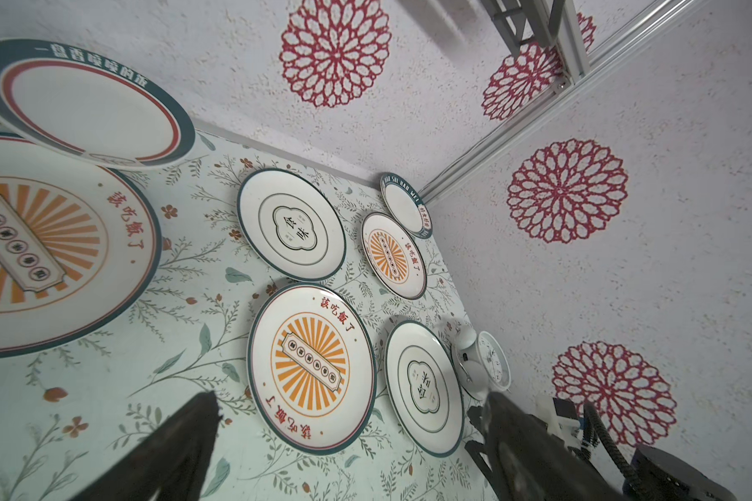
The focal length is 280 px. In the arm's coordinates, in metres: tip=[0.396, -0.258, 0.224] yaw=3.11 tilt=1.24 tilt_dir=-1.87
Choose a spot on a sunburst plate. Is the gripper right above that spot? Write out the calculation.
Sunburst plate: at (43, 245)
Spot straight below the gripper: (173, 459)
Error right in the picture ≈ -0.147 m
Error up in the picture ≈ 0.129 m
Picture right, in the arm's axes = (cos(yaw), sin(yaw)) = (cos(3.11), sin(3.11)) = (-1.000, 0.032)
Picture up, in the arm's axes = (-sin(yaw), cos(yaw)) = (-0.032, -1.000)
Move = error right × picture right + error up × picture up = -0.147 × (-1.000, 0.032) + 0.129 × (-0.032, -1.000) = (0.143, -0.134) m
Target = tip + move = (0.396, -0.258) + (0.143, -0.134) = (0.539, -0.392) m
Distance to move = √(0.143² + (-0.134)²) = 0.196 m
Lined up (within 0.02 m)? 0.196 ≥ 0.02, so no
